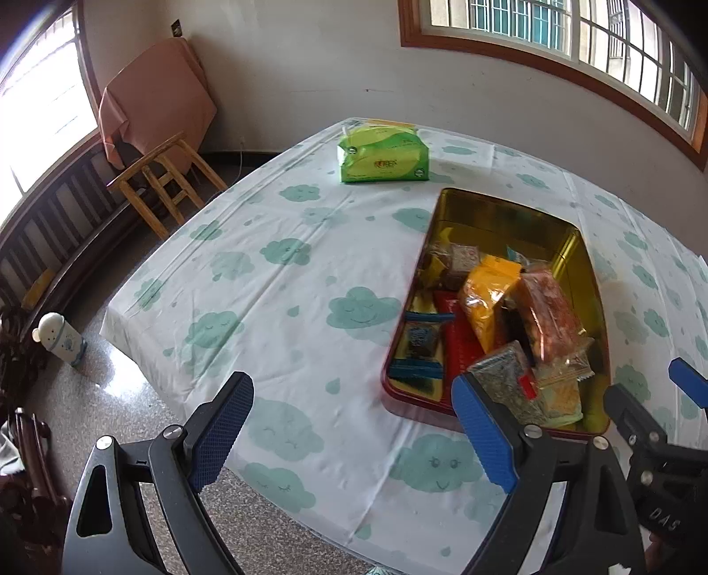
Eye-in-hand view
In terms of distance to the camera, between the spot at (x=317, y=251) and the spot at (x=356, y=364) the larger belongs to the spot at (x=317, y=251).
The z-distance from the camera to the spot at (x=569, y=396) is 15.6 cm.
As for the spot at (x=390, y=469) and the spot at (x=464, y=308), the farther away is the spot at (x=464, y=308).
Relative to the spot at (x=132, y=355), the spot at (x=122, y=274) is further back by 103.2 cm.
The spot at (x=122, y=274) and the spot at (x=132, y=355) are 160.7 cm apart.
